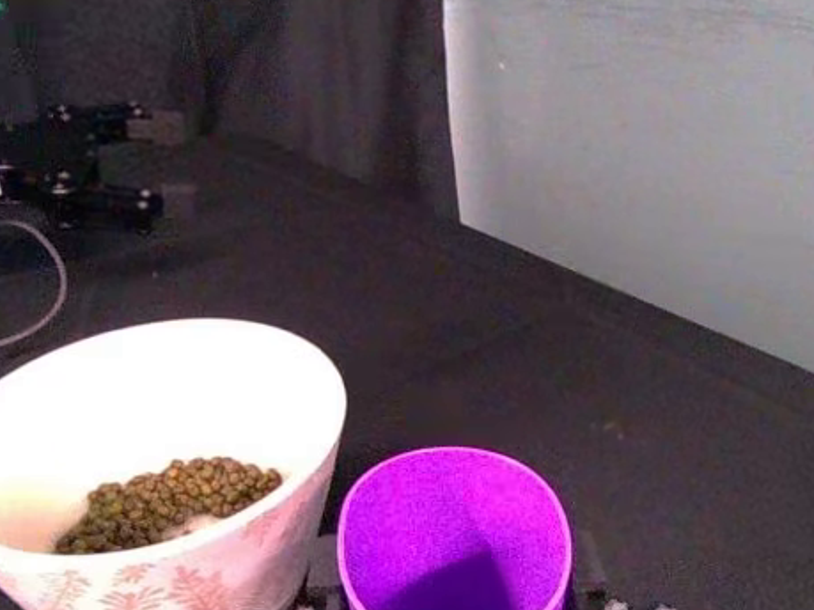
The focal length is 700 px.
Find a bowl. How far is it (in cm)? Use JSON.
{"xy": [140, 605], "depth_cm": 18.8}
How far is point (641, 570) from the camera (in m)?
0.267
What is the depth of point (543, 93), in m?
0.840
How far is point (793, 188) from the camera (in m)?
0.638
